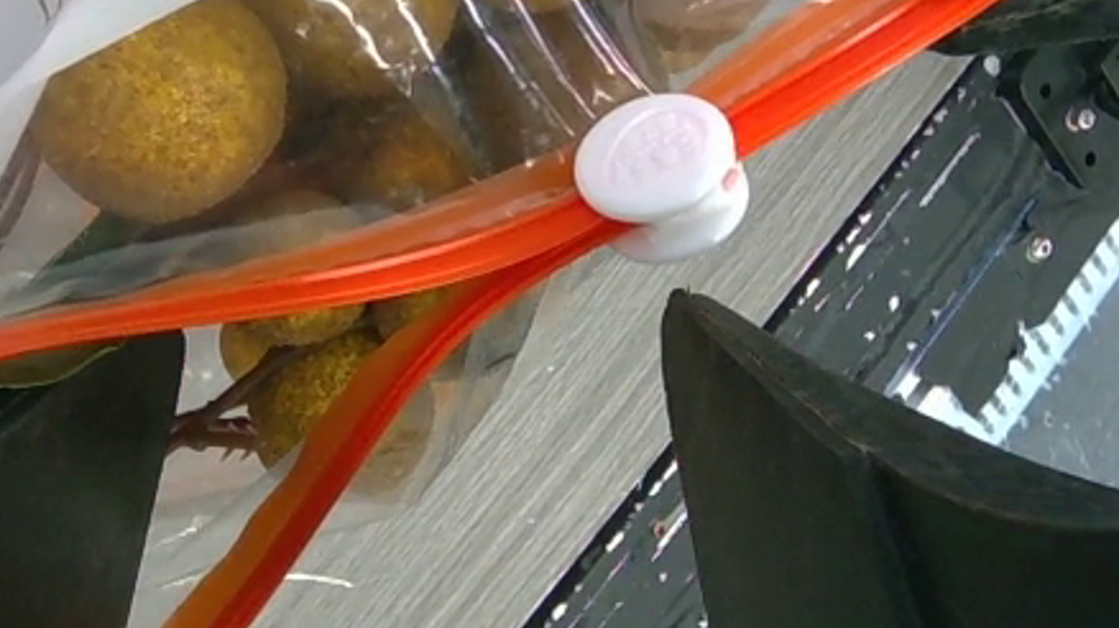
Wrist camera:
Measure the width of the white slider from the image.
1.5 centimetres
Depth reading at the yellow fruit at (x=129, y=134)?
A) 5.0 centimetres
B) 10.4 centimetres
B)
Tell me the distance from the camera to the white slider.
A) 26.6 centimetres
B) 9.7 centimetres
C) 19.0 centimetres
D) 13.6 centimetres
B)
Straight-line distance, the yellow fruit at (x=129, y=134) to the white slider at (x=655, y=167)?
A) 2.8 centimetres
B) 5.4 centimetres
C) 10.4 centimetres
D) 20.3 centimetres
B)
